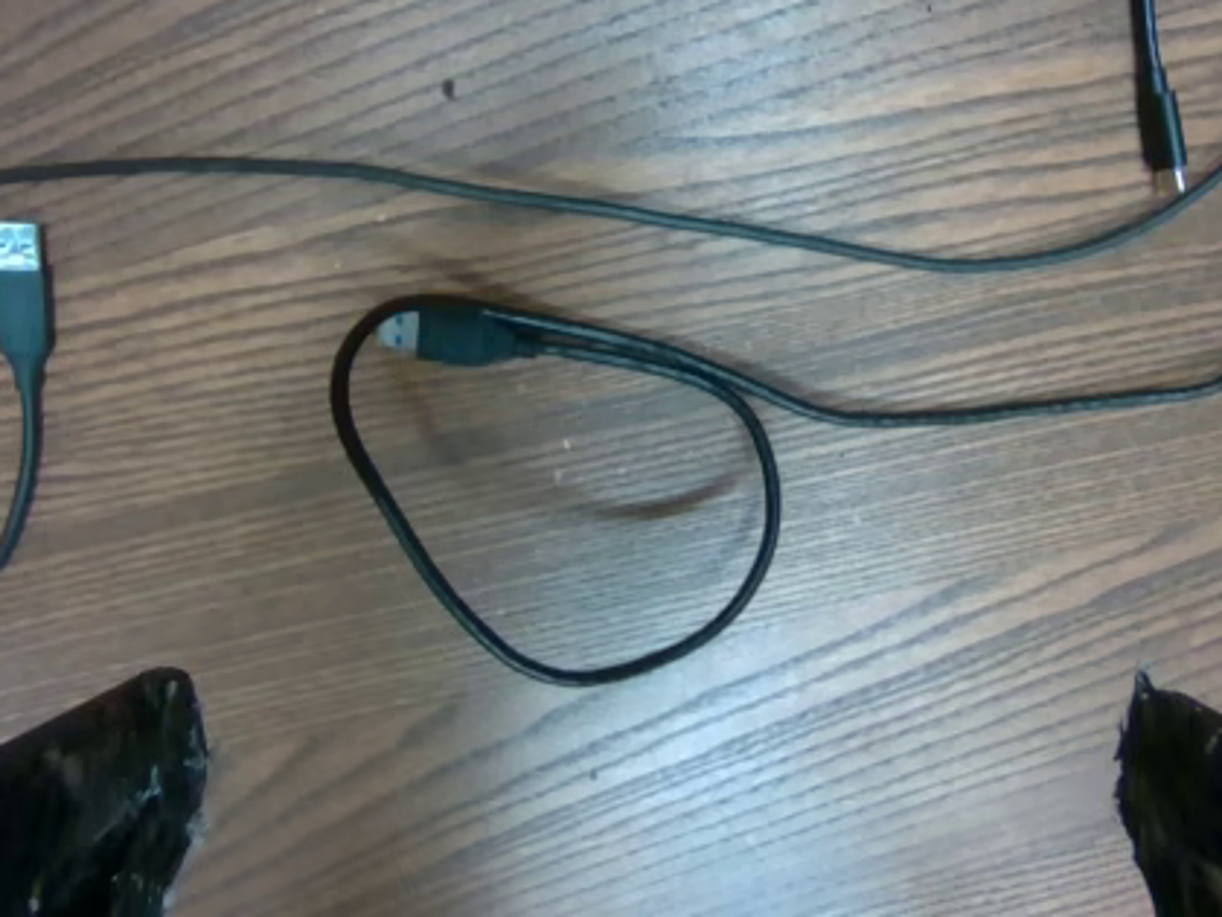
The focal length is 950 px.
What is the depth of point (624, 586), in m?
0.313
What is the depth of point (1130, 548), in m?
0.322
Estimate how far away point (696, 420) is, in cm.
30.0
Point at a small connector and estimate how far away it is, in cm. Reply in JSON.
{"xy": [18, 275], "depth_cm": 26.7}
